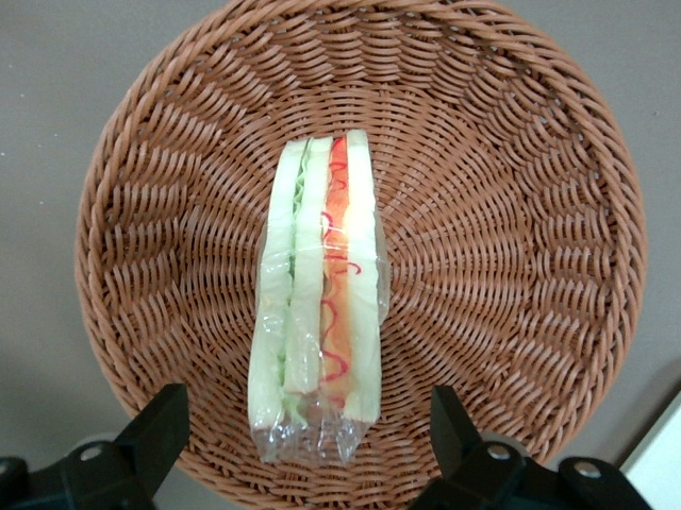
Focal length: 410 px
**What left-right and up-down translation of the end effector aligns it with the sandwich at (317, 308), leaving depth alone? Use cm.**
right: 0.2cm, up: 3.4cm

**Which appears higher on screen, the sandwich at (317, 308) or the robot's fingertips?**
the sandwich at (317, 308)

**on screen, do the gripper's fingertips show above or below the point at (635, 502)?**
above

